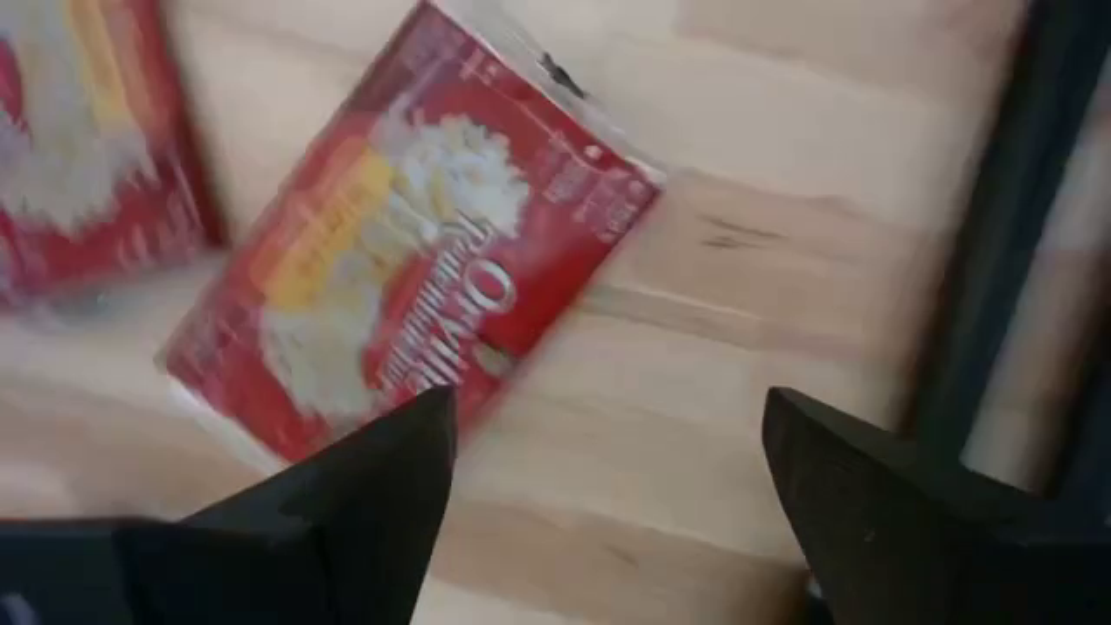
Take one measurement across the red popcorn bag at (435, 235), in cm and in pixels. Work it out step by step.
Physical span ≈ 14.6 cm
Edges: (275, 450), (560, 70)
Span in the image = √((560 − 275)² + (450 − 70)²) = 475 px
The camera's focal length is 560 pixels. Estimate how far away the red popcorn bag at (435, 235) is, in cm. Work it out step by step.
Distance from the camera = focal length × physical span ÷ span in the image = 560 × 14.6 ÷ 475 = 17.2 cm
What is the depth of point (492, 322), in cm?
16.8
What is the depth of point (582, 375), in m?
0.165
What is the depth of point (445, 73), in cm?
16.7
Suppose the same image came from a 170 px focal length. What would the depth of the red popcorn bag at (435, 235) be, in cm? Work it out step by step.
Distance from the camera = focal length × physical span ÷ span in the image = 170 × 14.6 ÷ 475 = 5.2 cm
